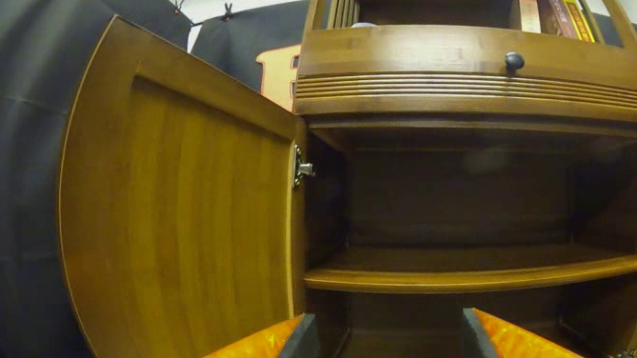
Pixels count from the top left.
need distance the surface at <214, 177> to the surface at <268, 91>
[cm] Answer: 85.6 cm.
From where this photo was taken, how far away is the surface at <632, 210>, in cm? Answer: 31.8 cm.
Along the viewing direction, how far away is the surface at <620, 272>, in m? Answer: 0.255 m.
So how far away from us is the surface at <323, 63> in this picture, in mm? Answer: 403 mm.
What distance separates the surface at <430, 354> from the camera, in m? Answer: 0.592 m.
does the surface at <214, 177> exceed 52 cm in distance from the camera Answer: No.
